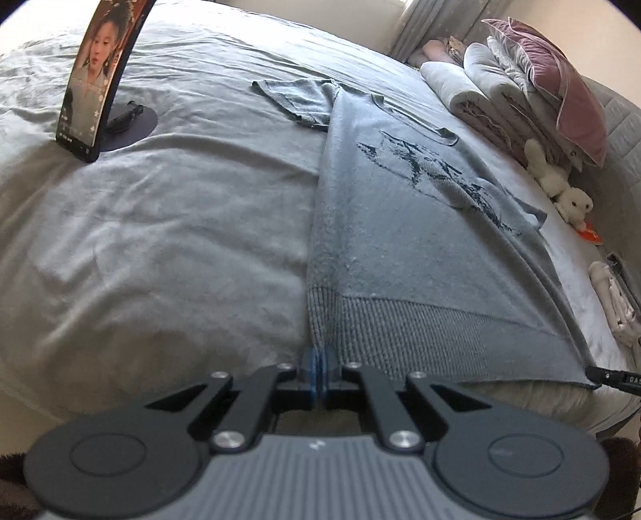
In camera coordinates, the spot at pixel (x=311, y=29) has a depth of 104.9 centimetres.
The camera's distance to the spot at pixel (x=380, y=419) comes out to 6.7 centimetres.
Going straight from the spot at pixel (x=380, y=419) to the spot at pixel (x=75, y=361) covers 14.1 centimetres.
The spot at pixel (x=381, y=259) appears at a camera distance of 21.1 centimetres.
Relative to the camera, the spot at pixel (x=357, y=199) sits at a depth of 25.6 centimetres.
